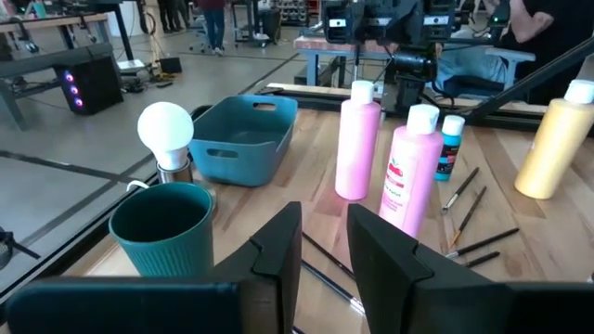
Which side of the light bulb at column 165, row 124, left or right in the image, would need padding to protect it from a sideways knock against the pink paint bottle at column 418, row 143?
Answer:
right
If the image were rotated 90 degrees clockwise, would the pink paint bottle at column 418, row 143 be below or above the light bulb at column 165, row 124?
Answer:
below
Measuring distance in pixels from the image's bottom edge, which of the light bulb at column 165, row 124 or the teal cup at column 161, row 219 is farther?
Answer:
the light bulb
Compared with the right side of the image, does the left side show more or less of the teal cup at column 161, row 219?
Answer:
more
